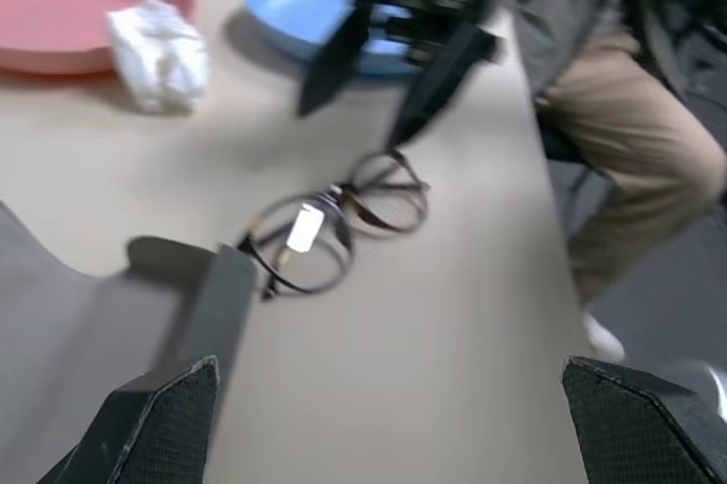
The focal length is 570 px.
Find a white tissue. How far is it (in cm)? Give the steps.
Pixel: (159, 50)
Opposite edges: (120, 74), (203, 43)
Apparent span = √((203 − 120)² + (74 − 43)²) = 89 px
Physical span ≈ 5.8 cm
Depth = focal length × physical span ÷ apparent span = 570 × 5.8 ÷ 89 = 37.1 cm
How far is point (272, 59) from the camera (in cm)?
43.0
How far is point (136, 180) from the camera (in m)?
0.32
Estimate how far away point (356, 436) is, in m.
0.22
